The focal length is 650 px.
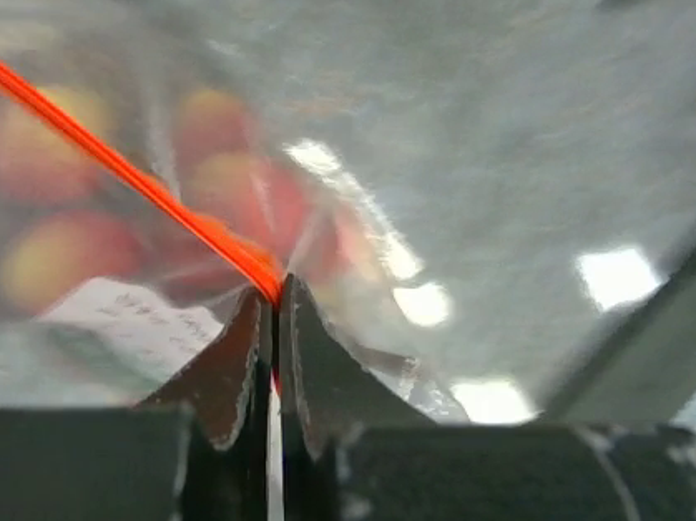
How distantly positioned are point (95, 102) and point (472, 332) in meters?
0.317

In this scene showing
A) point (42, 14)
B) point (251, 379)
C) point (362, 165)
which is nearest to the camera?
point (251, 379)

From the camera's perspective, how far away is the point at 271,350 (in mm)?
108

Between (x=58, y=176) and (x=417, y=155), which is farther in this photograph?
(x=417, y=155)

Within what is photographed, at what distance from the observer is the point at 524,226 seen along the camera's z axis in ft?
1.681

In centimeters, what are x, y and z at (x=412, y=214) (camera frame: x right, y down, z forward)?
(4.6, -3.3, 47.6)

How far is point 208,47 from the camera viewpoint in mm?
403

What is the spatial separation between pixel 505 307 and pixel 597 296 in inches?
3.39

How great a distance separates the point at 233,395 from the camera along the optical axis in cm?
8.4

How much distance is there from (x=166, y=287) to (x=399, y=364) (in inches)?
7.08

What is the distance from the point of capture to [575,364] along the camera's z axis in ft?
1.806

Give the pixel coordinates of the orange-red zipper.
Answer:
(32,97)

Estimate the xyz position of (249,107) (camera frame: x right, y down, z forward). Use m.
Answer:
(-0.064, -0.101, 0.419)

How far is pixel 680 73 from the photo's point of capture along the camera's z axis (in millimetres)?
548

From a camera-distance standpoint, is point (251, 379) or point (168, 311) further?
point (168, 311)

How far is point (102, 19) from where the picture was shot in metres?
0.376

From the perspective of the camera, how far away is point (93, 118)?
38.3 cm

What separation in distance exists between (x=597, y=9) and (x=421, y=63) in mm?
159
